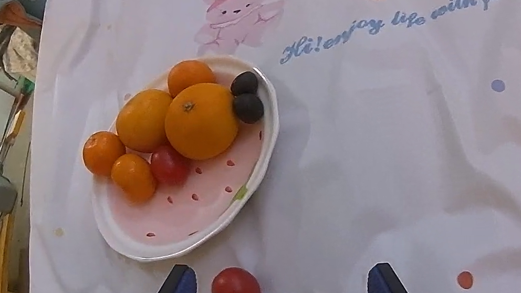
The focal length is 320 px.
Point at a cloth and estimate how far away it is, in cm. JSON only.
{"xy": [509, 118], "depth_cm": 17.2}
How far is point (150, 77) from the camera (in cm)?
33.6
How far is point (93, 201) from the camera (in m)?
0.27
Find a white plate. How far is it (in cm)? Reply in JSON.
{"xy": [226, 66], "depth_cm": 28.1}
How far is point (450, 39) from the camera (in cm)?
21.2
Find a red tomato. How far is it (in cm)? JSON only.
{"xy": [235, 286], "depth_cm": 19.8}
